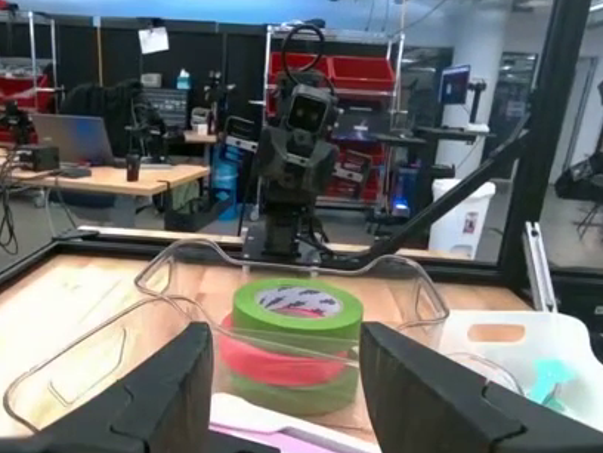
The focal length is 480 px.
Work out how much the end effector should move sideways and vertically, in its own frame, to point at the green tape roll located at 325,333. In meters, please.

The gripper should go 0.055 meters to the right and 0.134 meters down.

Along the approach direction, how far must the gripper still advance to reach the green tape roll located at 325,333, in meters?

Something like 0.256 meters.

